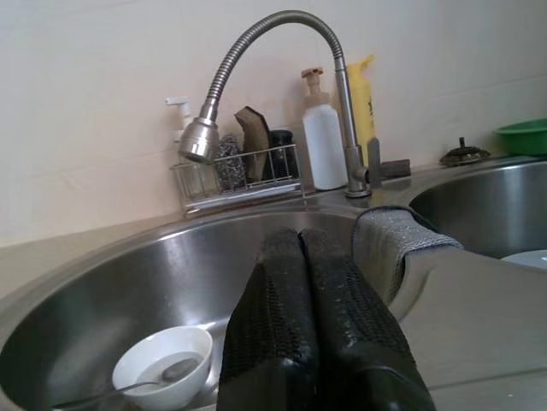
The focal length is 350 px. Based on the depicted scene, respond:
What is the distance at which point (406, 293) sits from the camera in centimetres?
23.7

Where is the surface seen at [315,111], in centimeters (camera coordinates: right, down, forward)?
(6.1, -14.4, 54.1)

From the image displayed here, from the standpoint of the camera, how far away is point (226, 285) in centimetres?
53.1

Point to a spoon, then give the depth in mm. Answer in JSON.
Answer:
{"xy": [181, 369], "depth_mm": 437}

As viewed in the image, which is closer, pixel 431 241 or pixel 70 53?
pixel 431 241

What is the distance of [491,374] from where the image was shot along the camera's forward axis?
0.153 m

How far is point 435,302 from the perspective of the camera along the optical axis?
0.712 feet

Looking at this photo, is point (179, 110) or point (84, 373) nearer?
point (84, 373)

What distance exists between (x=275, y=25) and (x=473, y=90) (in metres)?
0.378

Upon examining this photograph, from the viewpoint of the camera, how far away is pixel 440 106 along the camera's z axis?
0.597 meters

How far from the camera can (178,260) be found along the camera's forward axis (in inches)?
20.10

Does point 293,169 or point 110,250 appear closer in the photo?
point 110,250

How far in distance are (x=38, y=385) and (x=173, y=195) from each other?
0.360m

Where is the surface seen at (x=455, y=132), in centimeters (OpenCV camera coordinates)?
(31.2, -12.7, 60.9)

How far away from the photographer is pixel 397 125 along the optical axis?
1.968ft

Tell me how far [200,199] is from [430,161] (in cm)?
40.5

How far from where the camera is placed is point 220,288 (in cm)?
52.8

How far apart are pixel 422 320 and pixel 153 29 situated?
57.8 cm
